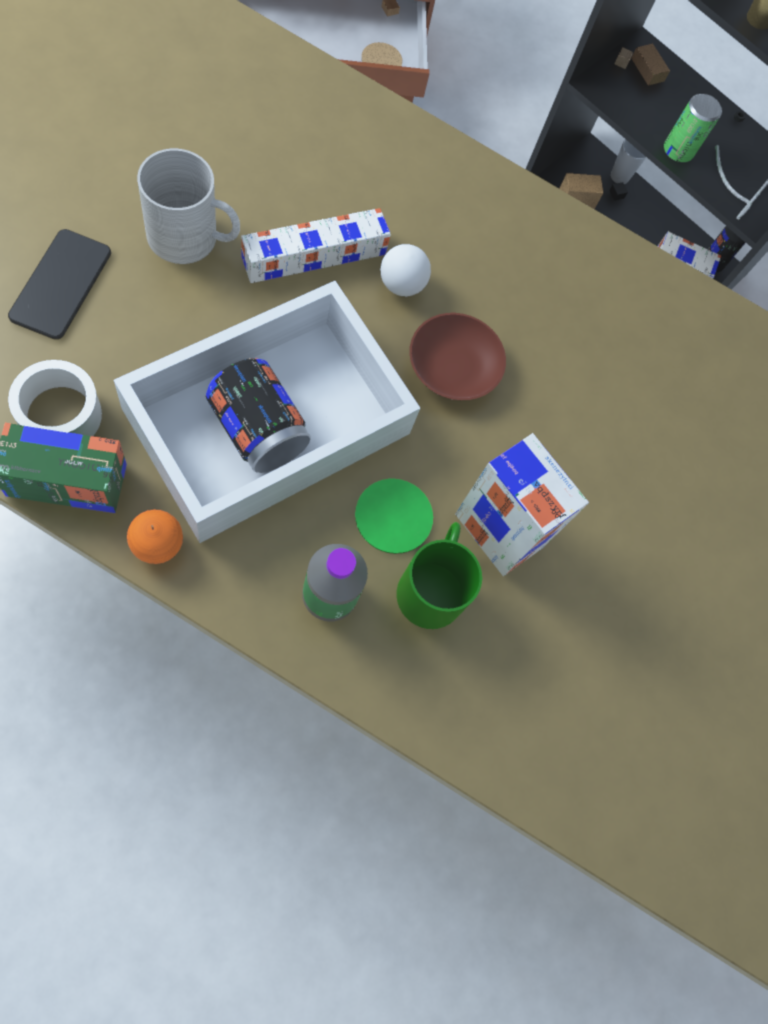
Give the depth of the mug seen at (x=439, y=582) relative to the camera. (Unit: centimetres) Tell me briefly. 110.5 centimetres or so.
Would you say the bowl seen at (x=457, y=356) or point (x=158, y=534) is farther from the camera? Answer in a sentence. The bowl seen at (x=457, y=356) is further away.
Report the depth value at the phone seen at (x=59, y=284). (Unit: centimetres) Tell me briefly. 116.1 centimetres or so.
Find the distance between the ball seen at (x=405, y=270) and the camera. (Unit: centimetres) Answer in a sentence. The depth is 118.2 centimetres.
